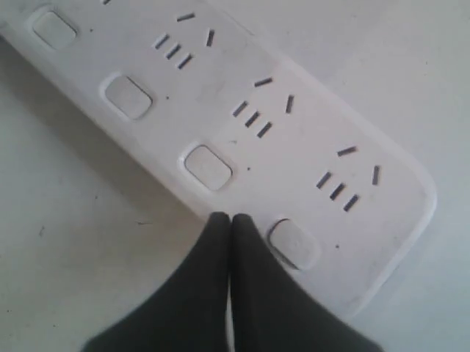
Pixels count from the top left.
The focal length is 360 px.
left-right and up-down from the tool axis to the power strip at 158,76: left: 2.8 cm, then up: 5.4 cm
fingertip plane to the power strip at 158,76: 4.1 cm
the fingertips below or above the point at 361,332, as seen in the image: above
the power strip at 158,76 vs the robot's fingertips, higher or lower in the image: higher
